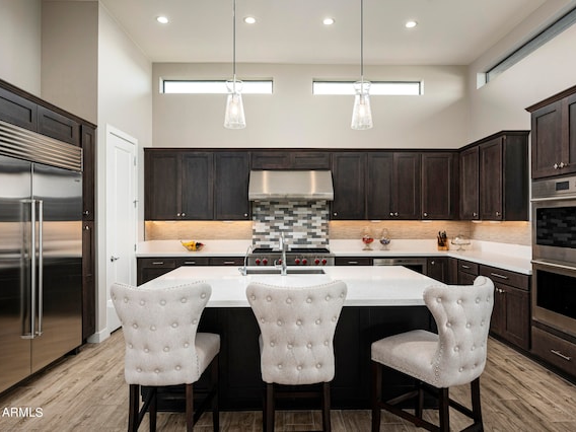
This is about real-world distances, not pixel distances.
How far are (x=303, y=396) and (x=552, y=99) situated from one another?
3098 mm

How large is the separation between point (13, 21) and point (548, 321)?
18.4 feet

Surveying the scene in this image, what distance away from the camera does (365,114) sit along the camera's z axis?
3.10 m

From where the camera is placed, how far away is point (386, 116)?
6.15 meters

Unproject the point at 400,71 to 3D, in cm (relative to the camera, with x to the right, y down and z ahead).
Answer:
(167, -216, 613)

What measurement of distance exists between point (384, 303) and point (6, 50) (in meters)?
4.12

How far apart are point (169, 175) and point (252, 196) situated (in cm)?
123

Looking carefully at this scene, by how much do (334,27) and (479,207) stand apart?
2847 mm

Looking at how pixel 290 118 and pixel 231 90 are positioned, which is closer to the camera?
pixel 231 90

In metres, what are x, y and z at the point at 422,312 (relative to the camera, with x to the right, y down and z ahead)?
(0.92, 0.66, 2.79)

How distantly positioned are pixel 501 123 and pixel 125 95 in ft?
15.5

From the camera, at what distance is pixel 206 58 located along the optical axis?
593 cm

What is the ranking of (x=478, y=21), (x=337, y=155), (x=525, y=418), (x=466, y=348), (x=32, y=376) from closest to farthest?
(x=466, y=348) < (x=525, y=418) < (x=32, y=376) < (x=478, y=21) < (x=337, y=155)

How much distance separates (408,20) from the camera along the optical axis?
15.5 ft

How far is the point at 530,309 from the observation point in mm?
3753

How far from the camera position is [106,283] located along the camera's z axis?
14.9ft

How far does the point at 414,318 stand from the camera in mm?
2798

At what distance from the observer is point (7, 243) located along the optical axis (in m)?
3.01

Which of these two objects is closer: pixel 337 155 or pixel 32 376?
pixel 32 376

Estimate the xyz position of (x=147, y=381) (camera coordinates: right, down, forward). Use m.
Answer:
(-0.73, 0.86, 2.15)

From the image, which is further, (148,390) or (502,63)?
(502,63)

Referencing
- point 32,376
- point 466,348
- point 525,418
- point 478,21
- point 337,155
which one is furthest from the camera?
point 337,155

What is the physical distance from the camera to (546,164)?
11.5 feet
